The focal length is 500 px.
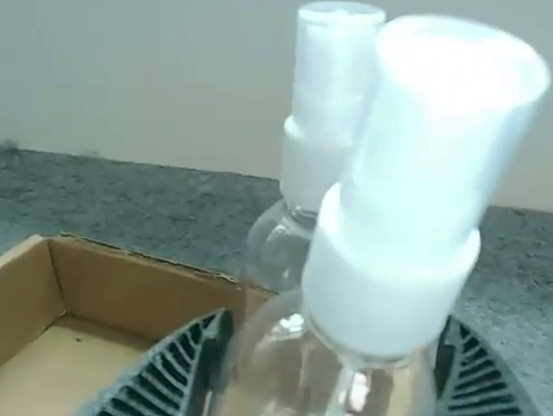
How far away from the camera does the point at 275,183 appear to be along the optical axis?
0.354 meters

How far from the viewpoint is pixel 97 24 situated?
33.1cm

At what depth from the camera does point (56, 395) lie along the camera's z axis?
7.30 inches

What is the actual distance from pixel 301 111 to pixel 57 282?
15.5cm

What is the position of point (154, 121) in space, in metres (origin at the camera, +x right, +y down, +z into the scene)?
(-0.085, -0.060, 0.355)

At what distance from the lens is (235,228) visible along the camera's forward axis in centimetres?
29.9

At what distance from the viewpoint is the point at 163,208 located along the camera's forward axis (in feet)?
1.031

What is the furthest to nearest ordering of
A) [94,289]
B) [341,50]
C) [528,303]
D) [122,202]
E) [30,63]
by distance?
1. [30,63]
2. [122,202]
3. [528,303]
4. [94,289]
5. [341,50]

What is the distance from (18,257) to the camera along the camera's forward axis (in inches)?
7.65

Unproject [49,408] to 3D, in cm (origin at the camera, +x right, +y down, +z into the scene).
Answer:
(-8.2, 7.2, 18.0)

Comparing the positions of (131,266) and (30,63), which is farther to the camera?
(30,63)

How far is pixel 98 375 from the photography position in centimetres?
19.5

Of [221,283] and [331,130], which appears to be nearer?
[331,130]

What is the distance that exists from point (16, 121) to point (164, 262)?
0.238 metres

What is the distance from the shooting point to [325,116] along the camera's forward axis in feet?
0.341

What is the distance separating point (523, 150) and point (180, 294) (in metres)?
0.248

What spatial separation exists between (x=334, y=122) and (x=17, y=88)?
0.326 metres
